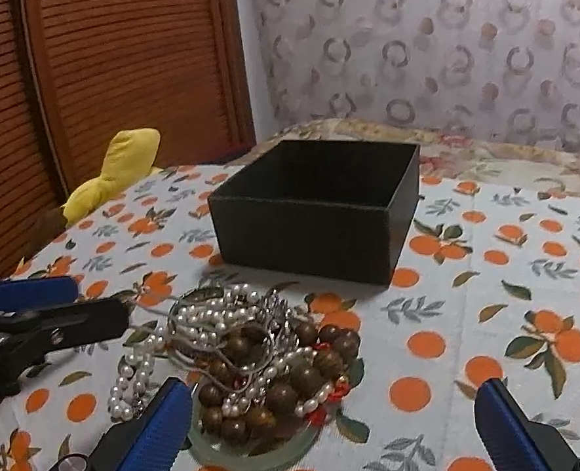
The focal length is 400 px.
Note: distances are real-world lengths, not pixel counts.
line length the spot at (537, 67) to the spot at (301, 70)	1.28 m
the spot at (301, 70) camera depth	2.19 m
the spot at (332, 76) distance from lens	2.13 m
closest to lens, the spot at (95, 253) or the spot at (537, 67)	the spot at (95, 253)
